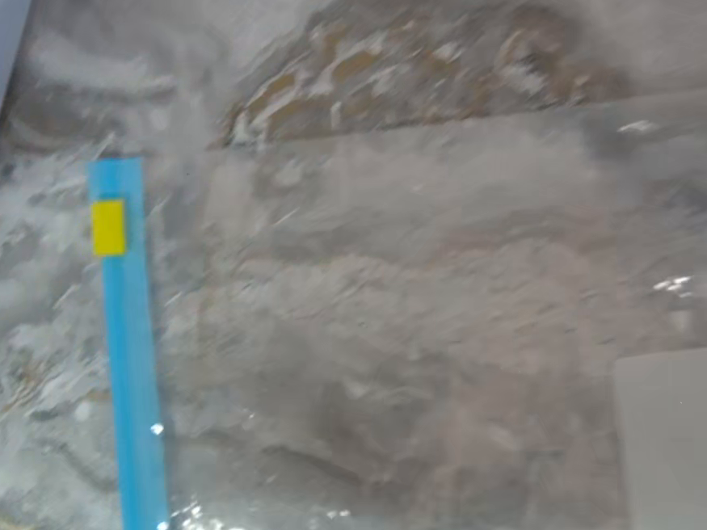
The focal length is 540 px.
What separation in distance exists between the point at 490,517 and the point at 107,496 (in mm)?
109

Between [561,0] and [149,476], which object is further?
[561,0]

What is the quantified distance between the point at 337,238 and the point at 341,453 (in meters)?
0.057

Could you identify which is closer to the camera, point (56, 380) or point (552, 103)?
point (56, 380)

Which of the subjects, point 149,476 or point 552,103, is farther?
point 552,103

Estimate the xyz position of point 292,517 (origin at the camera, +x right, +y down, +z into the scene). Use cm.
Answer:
(-1.8, 6.7, 14.6)

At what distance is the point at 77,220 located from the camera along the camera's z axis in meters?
0.151

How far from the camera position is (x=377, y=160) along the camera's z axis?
0.162 metres

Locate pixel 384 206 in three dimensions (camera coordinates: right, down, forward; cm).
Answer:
(0.8, -1.5, 16.1)

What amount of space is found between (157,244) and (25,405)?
5.7 centimetres

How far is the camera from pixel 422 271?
15.9 centimetres

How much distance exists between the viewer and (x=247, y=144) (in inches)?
6.25

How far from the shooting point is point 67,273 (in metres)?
0.149

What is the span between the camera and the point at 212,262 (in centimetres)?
15.3

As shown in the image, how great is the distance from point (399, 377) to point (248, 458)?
0.158 feet

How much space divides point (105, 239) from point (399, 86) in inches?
3.74

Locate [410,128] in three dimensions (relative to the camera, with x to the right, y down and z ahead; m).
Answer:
(0.015, -0.036, 0.164)

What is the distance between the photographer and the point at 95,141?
6.08 inches

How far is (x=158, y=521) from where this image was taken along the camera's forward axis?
0.467 ft

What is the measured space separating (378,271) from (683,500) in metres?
0.105

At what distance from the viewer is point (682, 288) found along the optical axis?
0.166 metres
